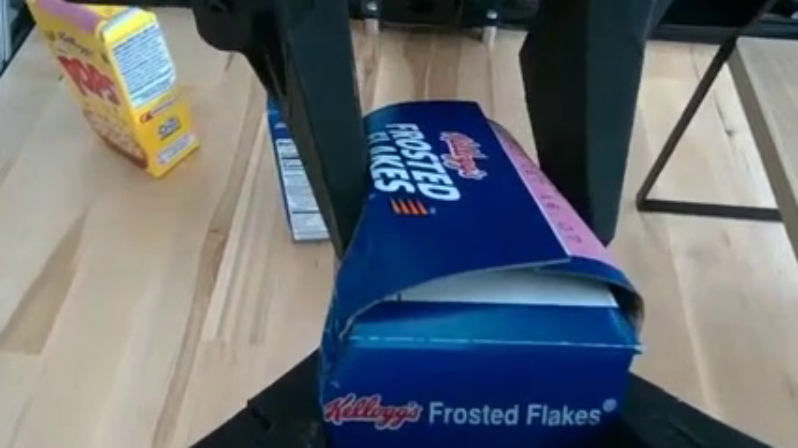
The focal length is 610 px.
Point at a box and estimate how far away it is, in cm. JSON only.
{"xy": [480, 343], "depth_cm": 6.9}
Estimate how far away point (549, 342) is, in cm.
6.9
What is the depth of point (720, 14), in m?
0.16
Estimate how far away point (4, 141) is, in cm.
46.6
